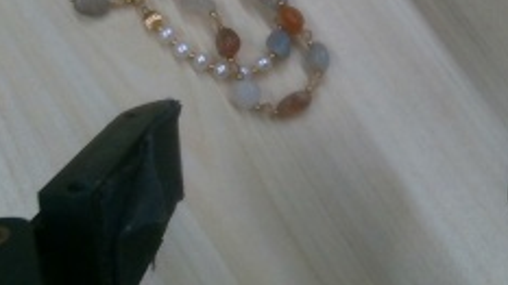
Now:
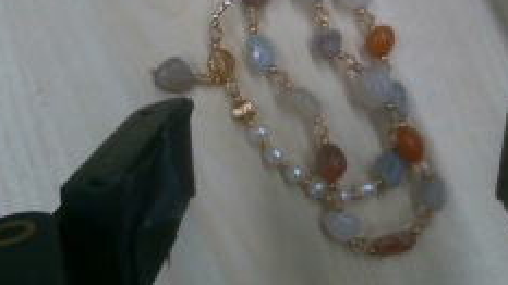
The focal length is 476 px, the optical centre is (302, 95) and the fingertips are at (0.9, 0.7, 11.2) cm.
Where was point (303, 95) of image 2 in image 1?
out of view
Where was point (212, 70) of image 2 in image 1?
out of view
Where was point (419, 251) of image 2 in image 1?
[317, 108]
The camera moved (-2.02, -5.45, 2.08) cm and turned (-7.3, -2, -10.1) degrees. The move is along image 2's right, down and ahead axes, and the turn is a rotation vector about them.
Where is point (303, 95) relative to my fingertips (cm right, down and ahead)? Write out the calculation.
Match in image 1: out of view, so can't triangulate
Depth ≈ 12.9 cm
Right of the camera = (x - centre x) × depth / focal length = (303 - 302) × 12.9 / 476 = 0.0 cm
Down from the camera = (y - centre y) × depth / focal length = (95 - 95) × 12.9 / 476 = 0.0 cm
Offset = (right, down, depth) - fingertips = (0.0, 0.0, 12.9) - (0.9, 0.7, 11.2) = (-0.9, -0.7, 1.7) cm
Between the fingers? no
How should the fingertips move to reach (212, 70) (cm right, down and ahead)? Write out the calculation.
Match in image 1: out of view, so can't triangulate
Depth ≈ 12.8 cm
Right of the camera = (x - centre x) × depth / focal length = (212 - 302) × 12.8 / 476 = -2.4 cm
Down from the camera = (y - centre y) × depth / focal length = (70 - 95) × 12.8 / 476 = -0.7 cm
Offset = (right, down, depth) - fingertips = (-2.4, -0.7, 12.8) - (0.9, 0.7, 11.2) = (-3.3, -1.4, 1.6) cm
Between the fingers? no
